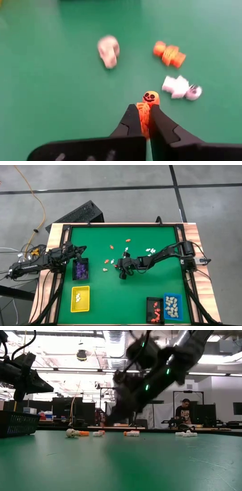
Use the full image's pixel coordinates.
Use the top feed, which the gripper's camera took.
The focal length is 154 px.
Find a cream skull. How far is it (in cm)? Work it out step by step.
Pixel: (108, 50)
Edge pixels: (98, 51), (119, 51)
Size in pixels = 119 − 98 = 21 px
True size ≈ 2.3 cm
Distance from the camera = focal length × true size / size in pixels = 154 × 2.3 / 21 = 16.9 cm
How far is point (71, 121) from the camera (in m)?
0.142
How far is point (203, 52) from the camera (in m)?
0.190
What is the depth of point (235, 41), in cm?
20.2
